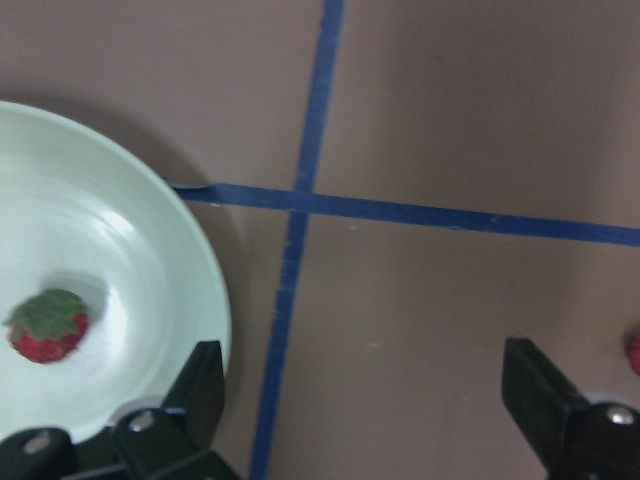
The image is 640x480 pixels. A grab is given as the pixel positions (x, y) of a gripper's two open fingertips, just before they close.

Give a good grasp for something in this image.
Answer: [[12, 276], [103, 355]]

